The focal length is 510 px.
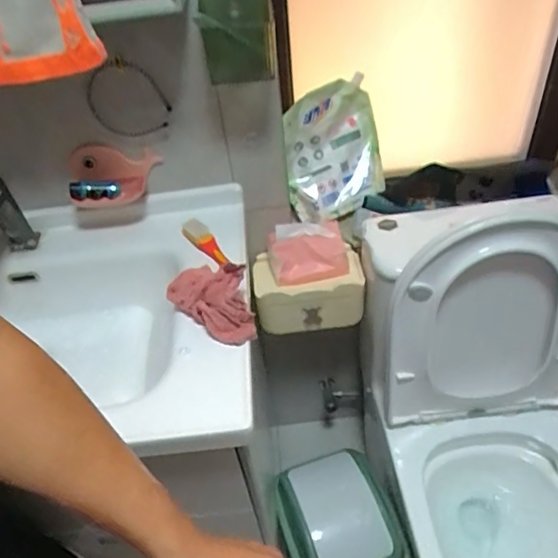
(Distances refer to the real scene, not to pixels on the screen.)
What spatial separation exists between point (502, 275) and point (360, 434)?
77.2cm

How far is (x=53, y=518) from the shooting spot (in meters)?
0.779

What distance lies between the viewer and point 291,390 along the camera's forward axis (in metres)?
1.452

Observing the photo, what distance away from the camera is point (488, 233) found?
80.5 centimetres

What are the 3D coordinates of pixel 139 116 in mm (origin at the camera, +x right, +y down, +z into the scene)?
(-232, -270, 851)

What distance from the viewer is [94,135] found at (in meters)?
0.874

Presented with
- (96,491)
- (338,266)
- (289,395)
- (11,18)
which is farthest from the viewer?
(289,395)

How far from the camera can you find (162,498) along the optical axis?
43.1cm

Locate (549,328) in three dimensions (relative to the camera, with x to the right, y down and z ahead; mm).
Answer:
(487, 88, 920)

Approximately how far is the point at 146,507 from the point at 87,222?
2.151 feet

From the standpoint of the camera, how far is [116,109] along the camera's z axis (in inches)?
33.33

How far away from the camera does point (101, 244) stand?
0.954 metres

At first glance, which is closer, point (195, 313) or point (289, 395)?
point (195, 313)

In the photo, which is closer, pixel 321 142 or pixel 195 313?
pixel 195 313

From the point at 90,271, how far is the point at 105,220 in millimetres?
98

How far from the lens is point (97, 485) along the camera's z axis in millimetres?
402

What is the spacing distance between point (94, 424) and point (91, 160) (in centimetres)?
61.2

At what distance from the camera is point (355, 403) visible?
1449 mm

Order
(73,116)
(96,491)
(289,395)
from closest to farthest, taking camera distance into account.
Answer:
(96,491), (73,116), (289,395)

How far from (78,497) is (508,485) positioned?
986 mm

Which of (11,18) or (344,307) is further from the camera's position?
(344,307)

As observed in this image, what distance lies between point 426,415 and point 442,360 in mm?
142

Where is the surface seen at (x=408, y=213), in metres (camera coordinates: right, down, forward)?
(0.257, -0.131, 1.014)
